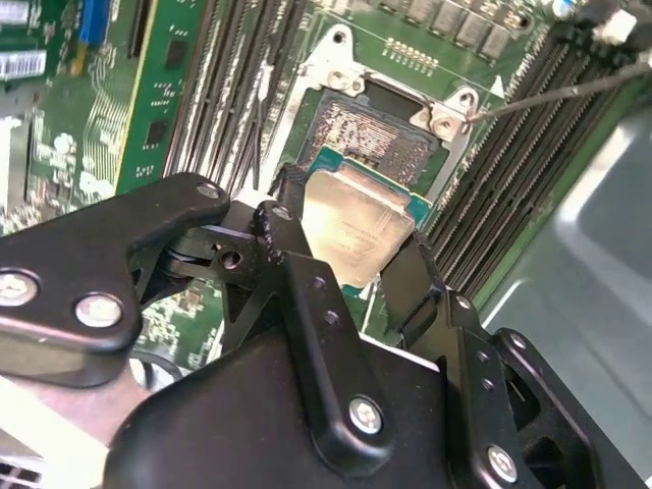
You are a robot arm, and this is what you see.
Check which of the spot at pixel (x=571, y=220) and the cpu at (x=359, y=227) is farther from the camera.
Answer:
The spot at pixel (x=571, y=220).
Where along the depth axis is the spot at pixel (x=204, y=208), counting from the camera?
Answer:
9.6 centimetres.
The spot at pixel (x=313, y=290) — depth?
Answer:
8.2 centimetres.
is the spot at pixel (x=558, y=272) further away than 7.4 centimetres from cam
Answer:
Yes.
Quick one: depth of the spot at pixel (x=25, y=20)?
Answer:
11.7 centimetres.
